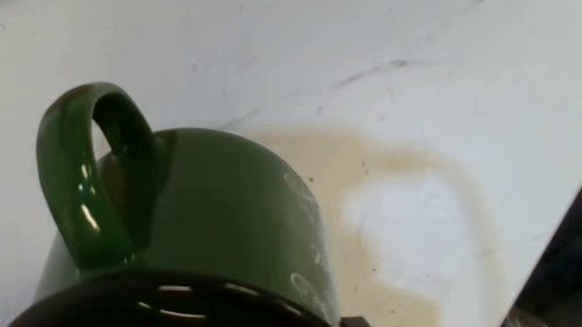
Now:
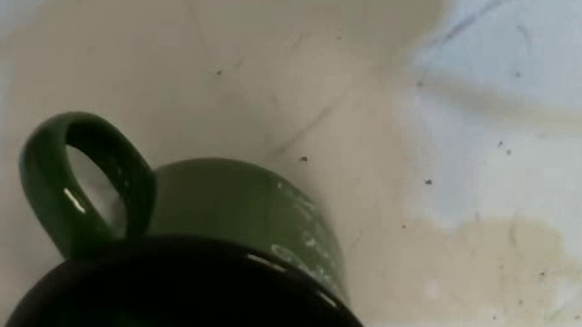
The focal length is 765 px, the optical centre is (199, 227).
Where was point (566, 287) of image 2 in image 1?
[391, 283]
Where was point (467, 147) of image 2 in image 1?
[343, 160]
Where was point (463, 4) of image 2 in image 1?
[358, 64]
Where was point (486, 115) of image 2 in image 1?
[359, 141]
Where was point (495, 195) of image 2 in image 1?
[354, 200]
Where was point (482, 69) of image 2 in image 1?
[362, 109]
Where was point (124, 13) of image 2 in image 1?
[147, 10]
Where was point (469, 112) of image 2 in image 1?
[349, 136]
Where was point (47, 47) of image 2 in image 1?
[90, 17]
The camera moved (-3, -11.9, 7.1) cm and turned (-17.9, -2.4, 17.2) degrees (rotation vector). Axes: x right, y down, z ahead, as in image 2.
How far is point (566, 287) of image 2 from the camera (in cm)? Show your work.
Same point in image 1: (391, 283)
Lens distortion: small
With the camera's turn undone = (391, 283) rotated by (17.9, 2.4, -17.2) degrees = (405, -25)
Shift in y = -25 - 287 = -312 px
Pixels from centre = -25 - 227 = -252 px
Depth = (focal length * move down - pixels from centre * move ahead) / shift = (765 * (-11.9) - (-252) * 7.1) / (-312) = (-9103.5 - (-1789.2)) / (-312) = -7314.3 / (-312) = 23.4 cm
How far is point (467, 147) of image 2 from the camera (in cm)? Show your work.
Same point in image 1: (343, 160)
Lens distortion: small
With the camera's turn undone = (343, 160) rotated by (17.9, 2.4, -17.2) degrees = (324, -145)
Shift in y = -145 - 147 = -292 px
Pixels from centre = -145 - 227 = -372 px
Depth = (focal length * move down - pixels from centre * move ahead) / shift = (765 * (-11.9) - (-372) * 7.1) / (-292) = (-9103.5 - (-2641.2)) / (-292) = -6462.3 / (-292) = 22.1 cm
